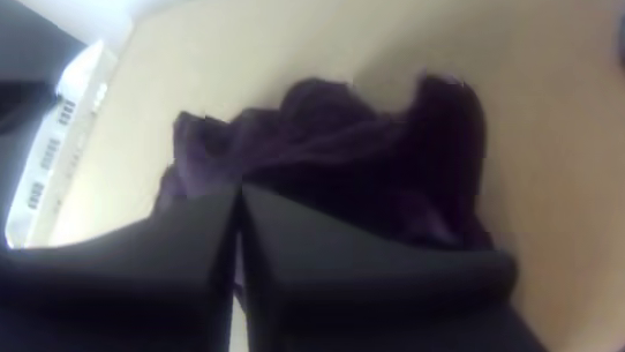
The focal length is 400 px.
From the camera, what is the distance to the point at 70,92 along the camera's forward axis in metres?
0.986

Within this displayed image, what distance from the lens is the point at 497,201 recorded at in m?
0.275

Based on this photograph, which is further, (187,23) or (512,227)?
(187,23)

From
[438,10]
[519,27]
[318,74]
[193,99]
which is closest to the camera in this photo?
[519,27]

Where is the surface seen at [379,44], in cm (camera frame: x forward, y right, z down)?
(38.6, 7.2, -13.1)

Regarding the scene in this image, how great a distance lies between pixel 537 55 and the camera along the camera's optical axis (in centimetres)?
28.6

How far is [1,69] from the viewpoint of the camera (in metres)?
1.237

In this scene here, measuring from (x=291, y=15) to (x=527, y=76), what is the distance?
312 millimetres

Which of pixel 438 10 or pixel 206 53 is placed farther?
pixel 206 53

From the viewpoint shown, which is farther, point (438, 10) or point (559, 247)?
point (438, 10)

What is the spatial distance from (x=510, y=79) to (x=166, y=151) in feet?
1.451

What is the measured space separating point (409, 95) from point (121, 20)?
1237mm

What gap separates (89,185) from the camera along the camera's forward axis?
63.6 cm

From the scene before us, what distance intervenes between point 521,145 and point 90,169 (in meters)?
0.682

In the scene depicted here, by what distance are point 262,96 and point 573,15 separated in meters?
0.350

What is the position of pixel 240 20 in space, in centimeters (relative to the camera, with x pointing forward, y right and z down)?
(54.0, -10.3, -22.6)

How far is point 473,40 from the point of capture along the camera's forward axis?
0.326 metres

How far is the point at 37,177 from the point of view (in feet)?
2.909

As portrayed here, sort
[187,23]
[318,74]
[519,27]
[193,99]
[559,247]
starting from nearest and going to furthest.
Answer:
[559,247] < [519,27] < [318,74] < [193,99] < [187,23]

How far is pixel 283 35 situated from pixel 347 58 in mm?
117

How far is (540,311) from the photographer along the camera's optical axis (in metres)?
0.234

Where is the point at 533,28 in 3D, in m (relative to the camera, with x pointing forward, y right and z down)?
(0.293, 0.200, -0.115)

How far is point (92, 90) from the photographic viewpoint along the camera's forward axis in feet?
2.378
